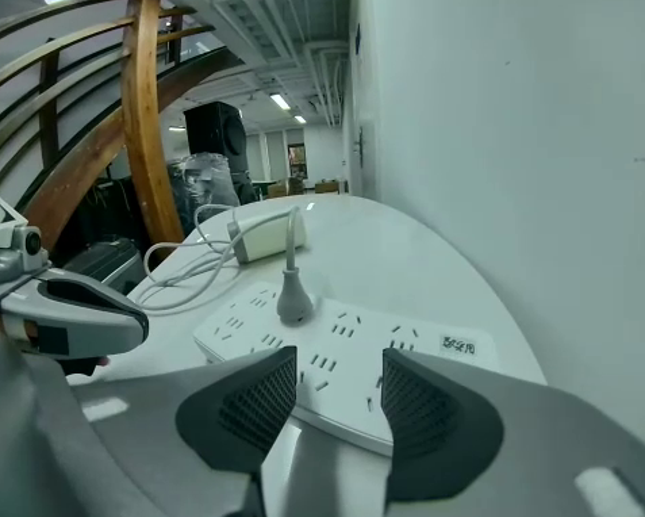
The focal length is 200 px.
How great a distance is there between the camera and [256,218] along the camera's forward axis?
29.7 centimetres

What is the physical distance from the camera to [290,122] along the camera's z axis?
347.2 cm

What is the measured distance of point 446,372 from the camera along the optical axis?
6.2cm

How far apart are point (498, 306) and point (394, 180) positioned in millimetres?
547

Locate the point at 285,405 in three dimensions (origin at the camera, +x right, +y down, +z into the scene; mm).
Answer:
(-20, 75, 93)

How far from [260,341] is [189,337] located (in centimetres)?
9.9

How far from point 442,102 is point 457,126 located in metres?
0.07

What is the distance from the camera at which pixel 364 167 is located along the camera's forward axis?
1.44 meters

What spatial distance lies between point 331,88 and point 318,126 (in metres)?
0.80

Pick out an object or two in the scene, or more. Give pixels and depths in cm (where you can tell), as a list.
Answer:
- strip [342, 343]: 13.5 cm
- curved wooden railing [146, 113]
- plug [294, 302]: 15.5 cm

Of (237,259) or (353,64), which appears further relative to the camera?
(353,64)

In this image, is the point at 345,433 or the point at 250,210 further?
the point at 250,210

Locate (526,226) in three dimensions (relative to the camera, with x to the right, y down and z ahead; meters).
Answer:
(0.195, -0.029, 0.143)

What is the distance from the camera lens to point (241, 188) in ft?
7.91

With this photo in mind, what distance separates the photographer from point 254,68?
207.3 cm

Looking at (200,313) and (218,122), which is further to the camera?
(218,122)

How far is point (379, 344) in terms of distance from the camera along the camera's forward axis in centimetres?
12.9

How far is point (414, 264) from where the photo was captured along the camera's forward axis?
26.2 centimetres
